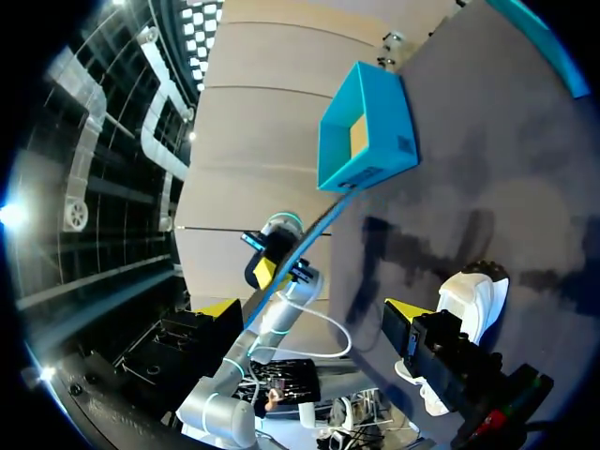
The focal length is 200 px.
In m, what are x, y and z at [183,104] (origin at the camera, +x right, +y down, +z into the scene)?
(-3.788, -3.672, 3.928)

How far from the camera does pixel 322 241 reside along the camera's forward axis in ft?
5.737

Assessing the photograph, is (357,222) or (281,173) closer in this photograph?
(357,222)

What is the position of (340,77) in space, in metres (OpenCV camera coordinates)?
(0.280, -1.571, 1.563)

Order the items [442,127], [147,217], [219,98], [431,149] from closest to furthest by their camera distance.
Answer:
[442,127] < [431,149] < [219,98] < [147,217]

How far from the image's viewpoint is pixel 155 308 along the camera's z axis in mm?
4003

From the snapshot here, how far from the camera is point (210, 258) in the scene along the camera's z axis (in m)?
1.575

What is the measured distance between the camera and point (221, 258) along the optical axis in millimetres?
1597

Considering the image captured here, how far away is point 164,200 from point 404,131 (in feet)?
20.655

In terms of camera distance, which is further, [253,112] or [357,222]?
[253,112]

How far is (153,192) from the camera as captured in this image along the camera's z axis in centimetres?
411.0

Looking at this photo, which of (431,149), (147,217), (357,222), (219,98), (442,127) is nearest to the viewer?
(442,127)

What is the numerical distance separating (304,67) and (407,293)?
2050 millimetres

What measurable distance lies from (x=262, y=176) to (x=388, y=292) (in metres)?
1.574

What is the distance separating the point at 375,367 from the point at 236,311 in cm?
58.4

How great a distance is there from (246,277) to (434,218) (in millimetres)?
389

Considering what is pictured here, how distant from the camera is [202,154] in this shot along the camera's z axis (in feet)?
5.151

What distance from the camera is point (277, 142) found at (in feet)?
5.627

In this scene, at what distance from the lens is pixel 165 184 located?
4.513 m

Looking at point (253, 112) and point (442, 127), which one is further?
point (253, 112)

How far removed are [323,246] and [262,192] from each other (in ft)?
2.397

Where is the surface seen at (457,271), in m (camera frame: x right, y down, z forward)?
(0.265, 0.075, 0.286)

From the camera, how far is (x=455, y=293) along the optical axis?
183mm
